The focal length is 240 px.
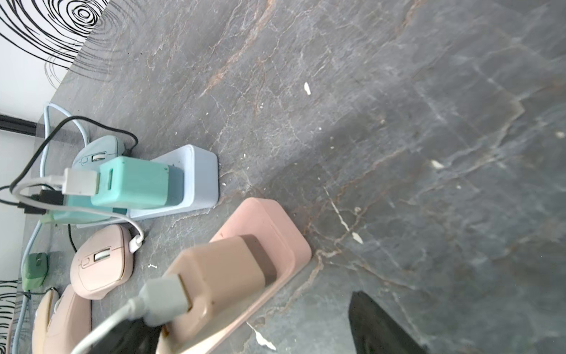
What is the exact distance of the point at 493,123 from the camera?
109 millimetres

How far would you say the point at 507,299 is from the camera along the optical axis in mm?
101

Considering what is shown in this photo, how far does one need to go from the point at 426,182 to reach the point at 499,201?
0.081 feet

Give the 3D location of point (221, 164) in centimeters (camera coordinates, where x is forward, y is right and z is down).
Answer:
(19.1, -5.1, -1.0)

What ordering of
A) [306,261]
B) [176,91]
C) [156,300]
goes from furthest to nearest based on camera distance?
[176,91] → [306,261] → [156,300]

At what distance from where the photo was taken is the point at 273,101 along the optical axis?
0.17 m

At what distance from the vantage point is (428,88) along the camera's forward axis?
0.12 meters

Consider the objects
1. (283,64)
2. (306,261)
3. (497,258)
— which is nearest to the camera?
(497,258)

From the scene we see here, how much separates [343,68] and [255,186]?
0.294ft

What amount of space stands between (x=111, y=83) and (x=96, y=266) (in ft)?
0.85

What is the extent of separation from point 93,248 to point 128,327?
0.726 ft

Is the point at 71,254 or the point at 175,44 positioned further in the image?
the point at 71,254

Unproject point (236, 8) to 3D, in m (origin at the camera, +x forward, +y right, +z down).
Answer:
(0.205, -0.042, -0.139)

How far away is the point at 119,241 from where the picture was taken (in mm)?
229

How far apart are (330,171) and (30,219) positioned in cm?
72.1

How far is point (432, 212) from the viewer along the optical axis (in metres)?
0.12

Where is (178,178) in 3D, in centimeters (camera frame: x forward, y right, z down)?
(16.5, -7.6, 0.1)

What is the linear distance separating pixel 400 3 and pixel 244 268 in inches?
5.90

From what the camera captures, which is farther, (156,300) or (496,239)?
(496,239)

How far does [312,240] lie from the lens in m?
0.14

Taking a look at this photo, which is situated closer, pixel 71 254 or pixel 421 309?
pixel 421 309

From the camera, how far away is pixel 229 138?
0.622ft

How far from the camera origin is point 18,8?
1.298 ft
